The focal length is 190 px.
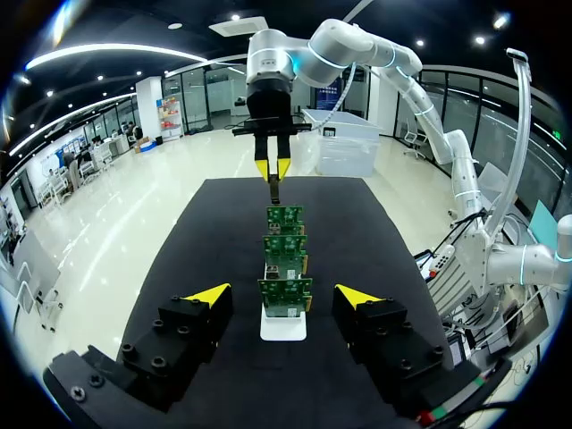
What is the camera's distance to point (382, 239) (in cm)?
47.9

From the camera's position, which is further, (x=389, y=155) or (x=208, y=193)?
(x=389, y=155)

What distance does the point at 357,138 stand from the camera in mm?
2183

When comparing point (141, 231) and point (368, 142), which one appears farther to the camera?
point (368, 142)

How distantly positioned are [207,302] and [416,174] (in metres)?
3.775

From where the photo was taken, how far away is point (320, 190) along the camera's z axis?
695 millimetres

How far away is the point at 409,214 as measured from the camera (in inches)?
74.04

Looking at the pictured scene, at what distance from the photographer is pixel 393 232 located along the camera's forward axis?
501 mm

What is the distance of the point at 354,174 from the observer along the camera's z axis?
2.478 m

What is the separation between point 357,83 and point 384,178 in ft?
12.016

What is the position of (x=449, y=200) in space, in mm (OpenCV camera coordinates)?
(2565, -271, 2170)

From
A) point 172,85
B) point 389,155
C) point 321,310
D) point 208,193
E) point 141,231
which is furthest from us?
point 172,85

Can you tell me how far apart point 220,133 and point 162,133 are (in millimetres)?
2027

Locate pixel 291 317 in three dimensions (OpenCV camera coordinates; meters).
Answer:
(0.007, 0.182, 0.308)

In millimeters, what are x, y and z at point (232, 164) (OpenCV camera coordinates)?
(-892, -854, 2878)

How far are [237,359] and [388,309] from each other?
0.292m

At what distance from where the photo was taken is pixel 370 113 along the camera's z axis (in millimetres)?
4460

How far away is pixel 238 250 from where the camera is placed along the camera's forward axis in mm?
452

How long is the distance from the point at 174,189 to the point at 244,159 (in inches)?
50.33

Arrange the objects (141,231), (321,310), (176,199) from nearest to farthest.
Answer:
(321,310), (141,231), (176,199)

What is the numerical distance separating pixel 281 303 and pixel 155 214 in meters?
2.291

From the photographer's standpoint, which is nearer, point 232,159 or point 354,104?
point 232,159

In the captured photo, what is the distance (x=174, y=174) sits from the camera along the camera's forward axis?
273.3 cm
